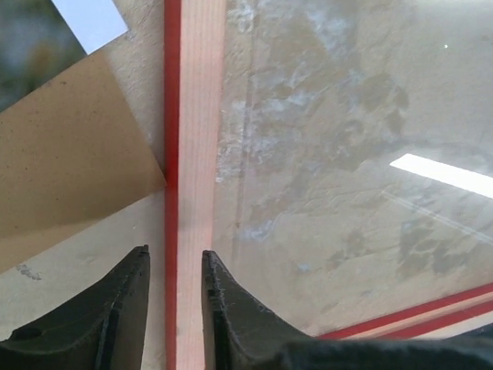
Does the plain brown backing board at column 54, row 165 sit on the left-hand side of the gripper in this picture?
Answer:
Yes
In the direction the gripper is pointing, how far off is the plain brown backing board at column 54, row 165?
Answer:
About 2.7 cm
